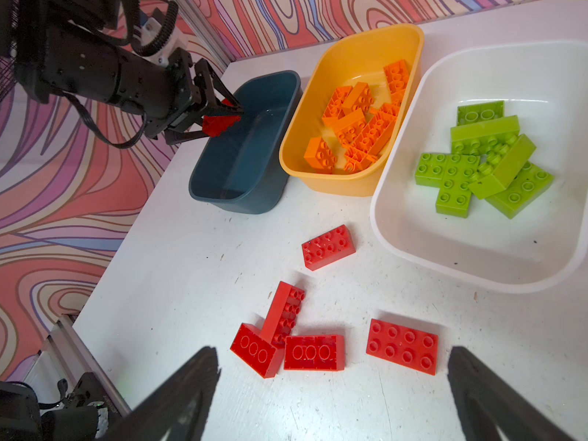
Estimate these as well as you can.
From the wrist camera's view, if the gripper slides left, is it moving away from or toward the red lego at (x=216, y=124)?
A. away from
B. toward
B. toward
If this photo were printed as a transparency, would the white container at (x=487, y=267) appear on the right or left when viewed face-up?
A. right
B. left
A. right
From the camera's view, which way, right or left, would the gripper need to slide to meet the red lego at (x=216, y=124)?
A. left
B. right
A. left
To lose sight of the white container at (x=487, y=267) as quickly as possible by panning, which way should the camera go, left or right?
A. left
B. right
A. left
